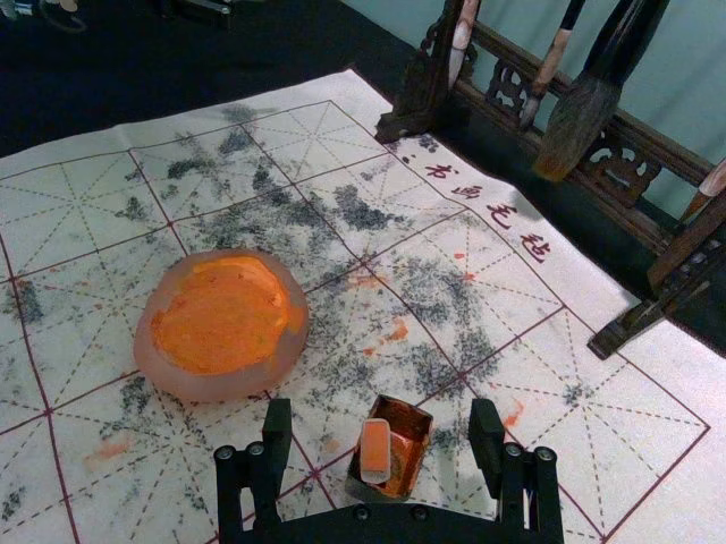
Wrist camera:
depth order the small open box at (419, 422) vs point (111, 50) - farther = Point (111, 50)
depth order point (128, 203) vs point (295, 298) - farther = Point (128, 203)
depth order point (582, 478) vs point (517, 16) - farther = Point (517, 16)
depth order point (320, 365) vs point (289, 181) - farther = Point (289, 181)
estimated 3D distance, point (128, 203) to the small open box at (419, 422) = 26 cm
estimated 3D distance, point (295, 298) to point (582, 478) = 18 cm
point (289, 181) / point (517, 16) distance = 28 cm
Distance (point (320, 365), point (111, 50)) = 43 cm
